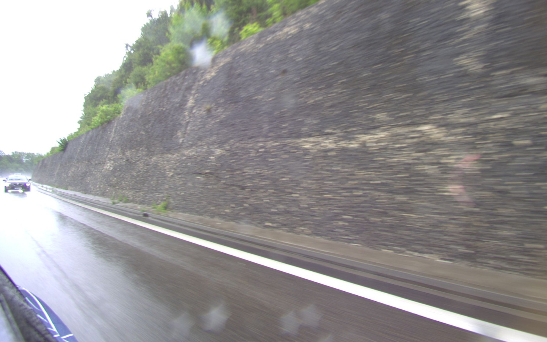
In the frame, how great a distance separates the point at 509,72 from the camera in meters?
4.32

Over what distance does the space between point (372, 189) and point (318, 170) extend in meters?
1.30

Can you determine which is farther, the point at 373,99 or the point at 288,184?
the point at 288,184

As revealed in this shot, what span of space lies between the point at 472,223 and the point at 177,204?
338 inches

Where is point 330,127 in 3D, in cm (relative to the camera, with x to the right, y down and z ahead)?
(137, -92, 634)

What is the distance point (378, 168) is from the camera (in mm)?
5325

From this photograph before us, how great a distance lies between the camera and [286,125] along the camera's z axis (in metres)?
7.38

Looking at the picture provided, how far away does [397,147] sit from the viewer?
524cm

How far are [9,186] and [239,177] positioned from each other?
30.5 metres

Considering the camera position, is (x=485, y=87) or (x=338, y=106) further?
(x=338, y=106)

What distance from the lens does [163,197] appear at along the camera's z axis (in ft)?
36.4

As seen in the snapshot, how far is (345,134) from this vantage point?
611 centimetres

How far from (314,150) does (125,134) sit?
14065 mm

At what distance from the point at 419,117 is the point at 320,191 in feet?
7.64

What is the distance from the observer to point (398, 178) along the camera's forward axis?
199 inches

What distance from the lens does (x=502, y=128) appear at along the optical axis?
4.27m

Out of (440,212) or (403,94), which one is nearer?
(440,212)

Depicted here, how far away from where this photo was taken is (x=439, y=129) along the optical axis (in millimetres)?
4802

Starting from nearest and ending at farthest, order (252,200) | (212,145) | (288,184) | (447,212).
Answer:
(447,212) < (288,184) < (252,200) < (212,145)

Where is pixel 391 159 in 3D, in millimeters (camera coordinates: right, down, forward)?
(2252, -188, 5218)

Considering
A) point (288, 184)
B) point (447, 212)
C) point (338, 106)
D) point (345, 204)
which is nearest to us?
point (447, 212)

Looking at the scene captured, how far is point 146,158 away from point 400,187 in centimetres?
1151

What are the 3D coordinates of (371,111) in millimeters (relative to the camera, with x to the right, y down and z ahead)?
(2103, -1165, 5850)
